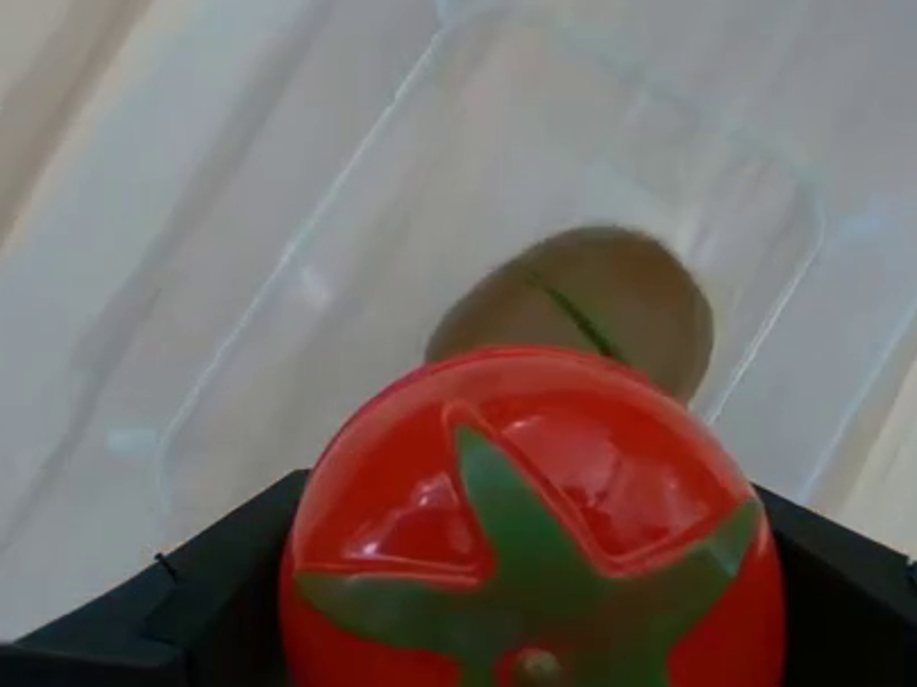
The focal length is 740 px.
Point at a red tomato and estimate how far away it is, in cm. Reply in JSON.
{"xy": [532, 563], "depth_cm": 6.7}
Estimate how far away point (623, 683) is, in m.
0.065
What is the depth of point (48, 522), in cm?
19.5
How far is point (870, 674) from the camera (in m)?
0.066
